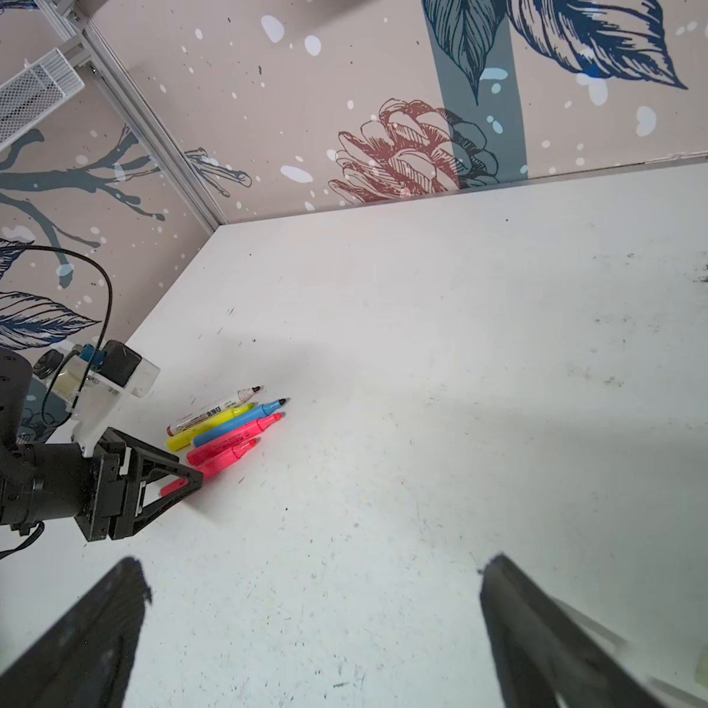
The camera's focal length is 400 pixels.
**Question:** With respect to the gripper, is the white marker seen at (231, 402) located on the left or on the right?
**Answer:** left

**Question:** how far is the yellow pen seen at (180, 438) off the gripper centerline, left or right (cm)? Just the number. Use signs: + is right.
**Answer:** -15.4

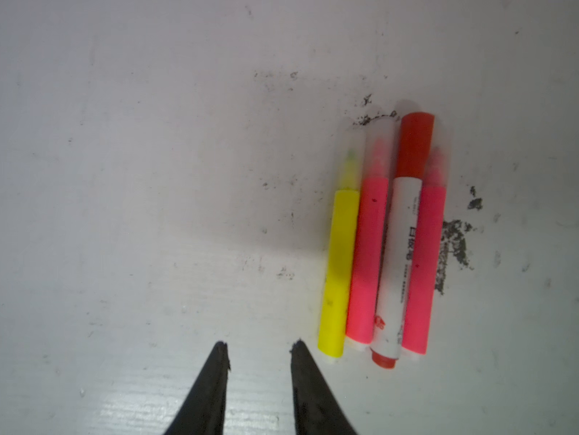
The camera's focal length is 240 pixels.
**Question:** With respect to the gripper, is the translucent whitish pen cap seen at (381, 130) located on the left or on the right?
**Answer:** right

